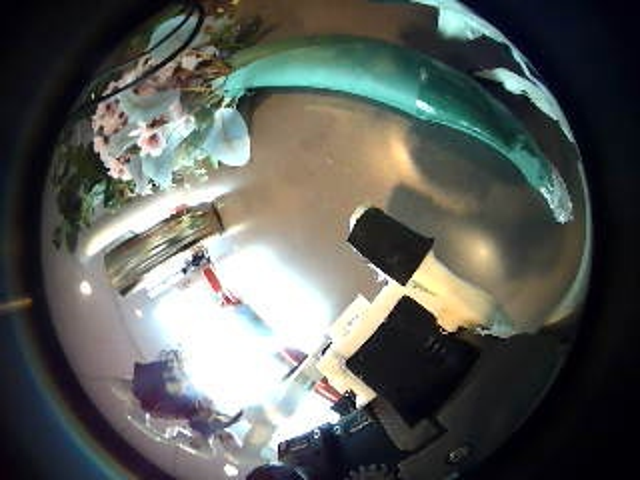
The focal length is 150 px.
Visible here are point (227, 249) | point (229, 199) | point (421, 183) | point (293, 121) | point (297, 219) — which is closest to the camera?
point (421, 183)

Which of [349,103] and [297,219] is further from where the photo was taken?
[297,219]

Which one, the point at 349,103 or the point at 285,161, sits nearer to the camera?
the point at 349,103

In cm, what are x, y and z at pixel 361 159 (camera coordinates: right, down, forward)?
(3.1, -5.2, 9.2)

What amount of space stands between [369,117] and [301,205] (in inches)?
3.72

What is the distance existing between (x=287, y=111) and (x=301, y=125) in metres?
0.021

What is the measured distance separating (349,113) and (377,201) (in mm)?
63

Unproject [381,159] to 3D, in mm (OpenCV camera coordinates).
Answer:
(42, -49, 85)

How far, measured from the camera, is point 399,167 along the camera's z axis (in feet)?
0.263

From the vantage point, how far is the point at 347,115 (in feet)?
0.269

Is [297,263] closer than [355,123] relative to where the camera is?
No

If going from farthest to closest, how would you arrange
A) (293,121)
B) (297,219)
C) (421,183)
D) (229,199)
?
(229,199) → (297,219) → (293,121) → (421,183)

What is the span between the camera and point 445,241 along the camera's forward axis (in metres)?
0.080

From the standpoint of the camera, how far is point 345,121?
85mm

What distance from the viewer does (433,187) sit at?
7.3 centimetres

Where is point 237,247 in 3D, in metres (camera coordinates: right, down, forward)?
(-0.172, 0.023, 0.309)

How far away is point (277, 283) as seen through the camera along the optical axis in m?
0.262

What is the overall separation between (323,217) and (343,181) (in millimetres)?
38

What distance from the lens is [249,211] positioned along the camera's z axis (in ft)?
0.689

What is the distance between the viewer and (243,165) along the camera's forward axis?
0.562 feet

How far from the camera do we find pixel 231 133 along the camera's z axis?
13.8cm

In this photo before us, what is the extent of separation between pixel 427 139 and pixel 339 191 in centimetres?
7.1

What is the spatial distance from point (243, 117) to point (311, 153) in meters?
0.108
